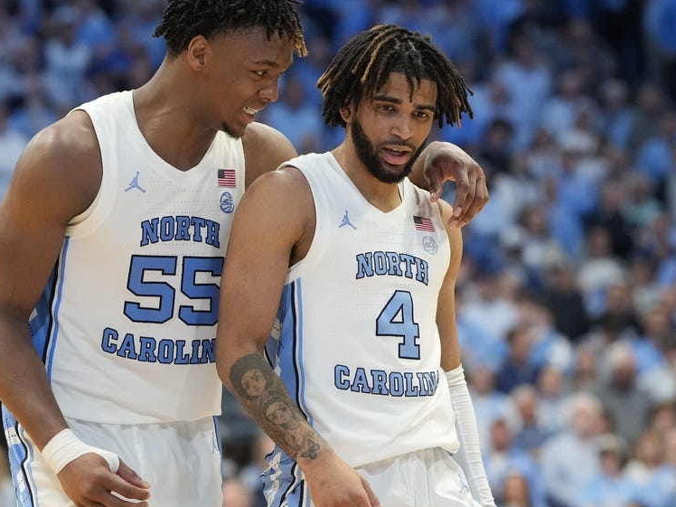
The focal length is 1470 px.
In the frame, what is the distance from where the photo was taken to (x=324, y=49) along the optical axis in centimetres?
1639

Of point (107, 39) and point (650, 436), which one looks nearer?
point (650, 436)

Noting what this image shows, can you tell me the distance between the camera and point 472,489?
16.3 feet

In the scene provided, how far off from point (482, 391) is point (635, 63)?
30.2ft

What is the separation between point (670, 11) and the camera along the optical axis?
1987 cm

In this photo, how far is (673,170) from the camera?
1758cm

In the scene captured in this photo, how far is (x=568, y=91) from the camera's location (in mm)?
17969

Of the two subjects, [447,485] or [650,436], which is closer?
[447,485]

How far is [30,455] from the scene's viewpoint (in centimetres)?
472

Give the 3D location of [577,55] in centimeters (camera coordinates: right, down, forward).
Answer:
(309, -256, 1916)

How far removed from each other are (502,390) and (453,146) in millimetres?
8319

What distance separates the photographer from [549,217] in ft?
52.9

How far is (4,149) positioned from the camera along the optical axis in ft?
46.4

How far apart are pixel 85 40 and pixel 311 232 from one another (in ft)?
39.6

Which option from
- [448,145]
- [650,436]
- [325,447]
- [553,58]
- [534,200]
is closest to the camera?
[325,447]

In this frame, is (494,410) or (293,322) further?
(494,410)

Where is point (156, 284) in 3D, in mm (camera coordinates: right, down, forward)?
(-590, 100, 4790)

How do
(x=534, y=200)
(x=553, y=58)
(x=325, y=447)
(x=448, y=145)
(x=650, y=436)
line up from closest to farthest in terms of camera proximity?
(x=325, y=447) < (x=448, y=145) < (x=650, y=436) < (x=534, y=200) < (x=553, y=58)

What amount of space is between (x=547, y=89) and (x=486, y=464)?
731 cm

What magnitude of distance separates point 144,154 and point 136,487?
109 cm

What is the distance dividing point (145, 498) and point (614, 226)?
1247 cm

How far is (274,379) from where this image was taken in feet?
14.8

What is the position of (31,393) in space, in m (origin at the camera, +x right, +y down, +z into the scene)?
(-0.95, 0.44, 4.56)
